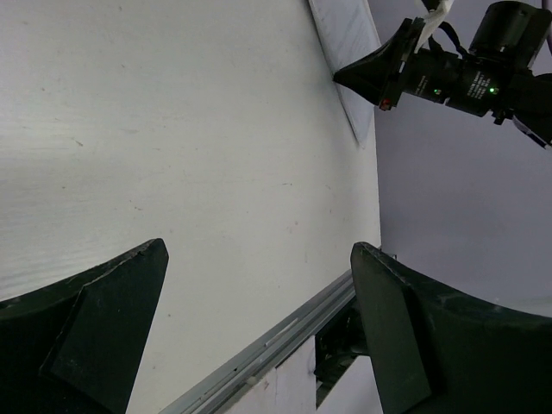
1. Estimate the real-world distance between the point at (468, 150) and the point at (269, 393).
I get 57.4 centimetres.
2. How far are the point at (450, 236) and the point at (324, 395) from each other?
I'd say 41.5 centimetres.
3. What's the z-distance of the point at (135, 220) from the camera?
Roughly 24.0 centimetres from the viewpoint.
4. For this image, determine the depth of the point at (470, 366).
I'd say 6.1 centimetres.
